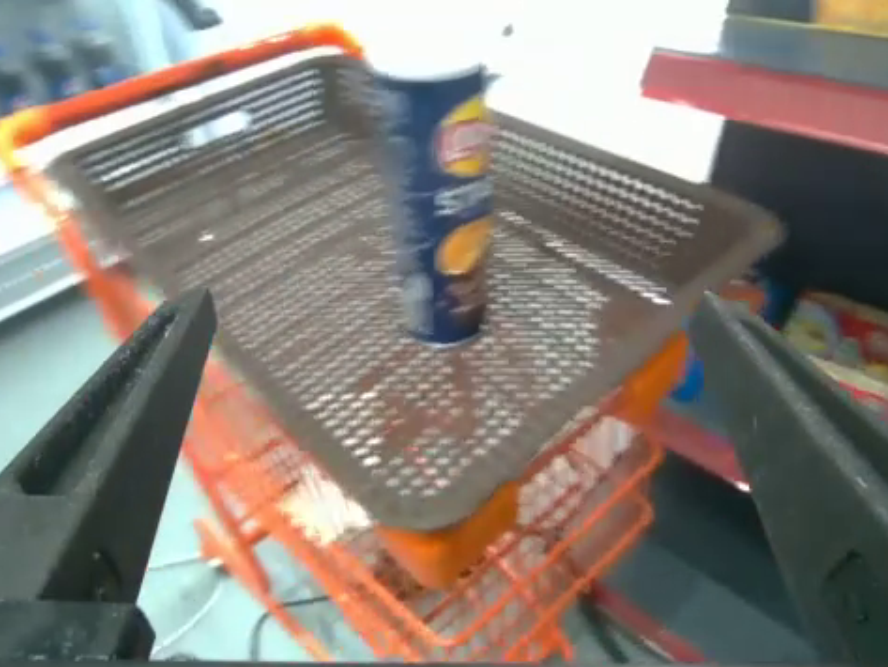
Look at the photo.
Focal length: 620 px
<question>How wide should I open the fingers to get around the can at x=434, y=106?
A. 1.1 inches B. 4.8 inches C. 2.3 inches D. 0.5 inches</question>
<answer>C.</answer>
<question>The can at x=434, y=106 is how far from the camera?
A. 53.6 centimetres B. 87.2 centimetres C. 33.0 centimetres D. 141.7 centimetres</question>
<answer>C.</answer>
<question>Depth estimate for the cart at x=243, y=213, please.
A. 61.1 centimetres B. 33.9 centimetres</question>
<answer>A.</answer>
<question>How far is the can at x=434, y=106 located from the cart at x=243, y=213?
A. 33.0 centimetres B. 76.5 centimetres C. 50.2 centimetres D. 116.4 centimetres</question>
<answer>A.</answer>
